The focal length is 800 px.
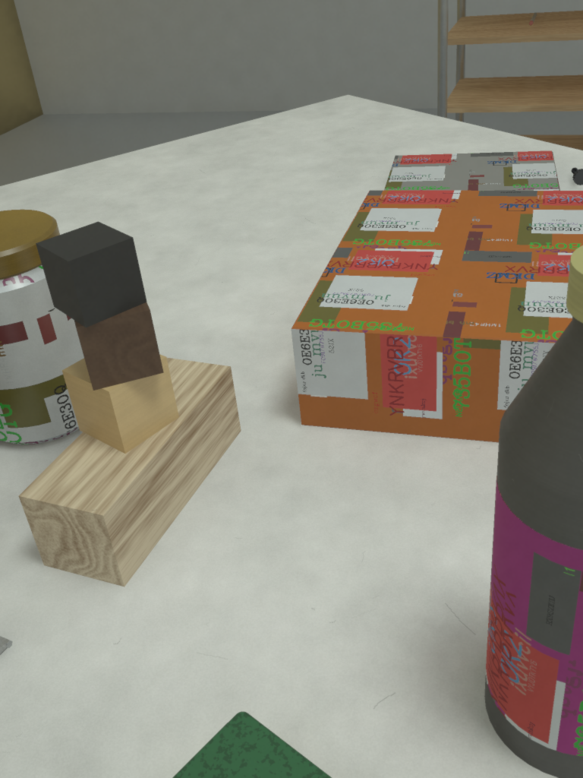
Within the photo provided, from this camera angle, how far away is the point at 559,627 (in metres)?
0.240

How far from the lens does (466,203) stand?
561mm

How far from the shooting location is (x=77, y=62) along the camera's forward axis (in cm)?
371.7

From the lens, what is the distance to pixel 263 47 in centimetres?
340.8

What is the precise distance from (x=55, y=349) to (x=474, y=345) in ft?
0.759

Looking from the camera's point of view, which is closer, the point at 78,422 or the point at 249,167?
the point at 78,422

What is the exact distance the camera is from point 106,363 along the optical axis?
365 mm

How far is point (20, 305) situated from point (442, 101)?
1.478 m

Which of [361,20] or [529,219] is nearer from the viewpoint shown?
[529,219]

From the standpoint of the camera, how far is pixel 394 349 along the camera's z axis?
424 mm

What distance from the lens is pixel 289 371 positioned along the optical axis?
522 millimetres

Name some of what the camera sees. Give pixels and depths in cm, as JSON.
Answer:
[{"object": "bolt", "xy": [578, 175], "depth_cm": 74.7}]

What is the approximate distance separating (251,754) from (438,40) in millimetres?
1647

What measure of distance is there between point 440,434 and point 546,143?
0.548 meters

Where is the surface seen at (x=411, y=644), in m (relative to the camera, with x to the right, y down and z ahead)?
(0.050, 0.106, 0.331)

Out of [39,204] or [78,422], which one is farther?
[39,204]

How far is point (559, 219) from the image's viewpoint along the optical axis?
522mm

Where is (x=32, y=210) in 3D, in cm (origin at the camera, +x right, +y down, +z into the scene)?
(-15.2, -10.4, 46.7)
